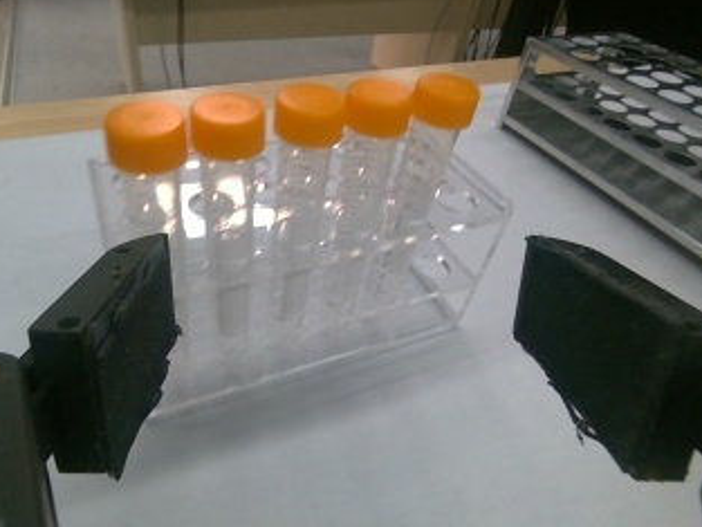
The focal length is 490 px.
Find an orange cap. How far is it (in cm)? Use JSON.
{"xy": [227, 115], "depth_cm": 12.9}
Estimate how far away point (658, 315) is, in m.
0.07
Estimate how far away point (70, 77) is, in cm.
203.9
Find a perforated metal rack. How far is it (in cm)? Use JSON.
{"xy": [653, 124], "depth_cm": 31.6}
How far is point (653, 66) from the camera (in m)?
0.33
